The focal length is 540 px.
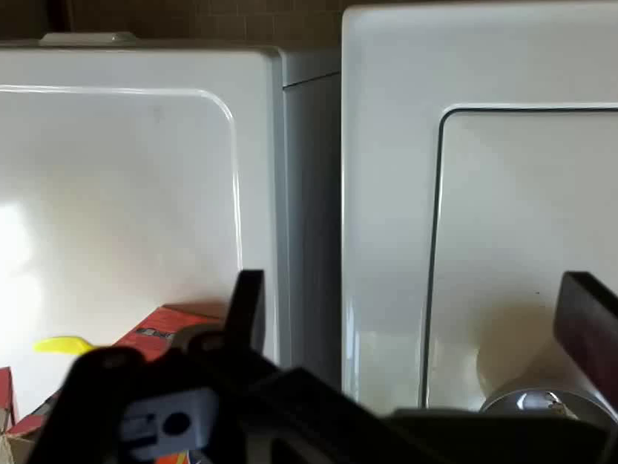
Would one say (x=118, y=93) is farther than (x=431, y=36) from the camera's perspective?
Yes

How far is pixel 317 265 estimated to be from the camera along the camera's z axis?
63.0 cm

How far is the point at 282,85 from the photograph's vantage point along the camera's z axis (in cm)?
50.1

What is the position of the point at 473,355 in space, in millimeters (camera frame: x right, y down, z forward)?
(160, 120, 530)

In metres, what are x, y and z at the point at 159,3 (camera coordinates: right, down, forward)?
(-0.409, -0.627, 1.492)

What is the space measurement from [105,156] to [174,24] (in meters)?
1.079

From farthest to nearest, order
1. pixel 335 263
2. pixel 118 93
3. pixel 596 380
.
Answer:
pixel 335 263 → pixel 118 93 → pixel 596 380

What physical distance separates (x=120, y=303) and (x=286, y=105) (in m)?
0.292

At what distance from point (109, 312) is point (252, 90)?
0.310m

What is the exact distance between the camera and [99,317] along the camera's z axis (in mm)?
625

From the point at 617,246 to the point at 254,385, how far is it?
0.460 m

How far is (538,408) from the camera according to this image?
0.487m

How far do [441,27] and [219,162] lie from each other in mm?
232

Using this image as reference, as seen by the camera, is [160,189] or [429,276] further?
[160,189]

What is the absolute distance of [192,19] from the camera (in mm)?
1485

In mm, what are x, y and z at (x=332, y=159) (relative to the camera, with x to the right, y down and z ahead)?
(26, -81, 603)

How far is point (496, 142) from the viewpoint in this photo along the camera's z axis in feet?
1.511

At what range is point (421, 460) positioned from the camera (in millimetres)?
74

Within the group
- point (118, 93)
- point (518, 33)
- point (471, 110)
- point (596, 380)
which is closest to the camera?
point (596, 380)

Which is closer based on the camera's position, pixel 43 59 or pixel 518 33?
pixel 518 33

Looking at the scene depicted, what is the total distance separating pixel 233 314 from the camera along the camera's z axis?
12.9 cm

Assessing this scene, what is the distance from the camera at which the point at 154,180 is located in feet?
1.801

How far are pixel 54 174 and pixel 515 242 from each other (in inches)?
18.45
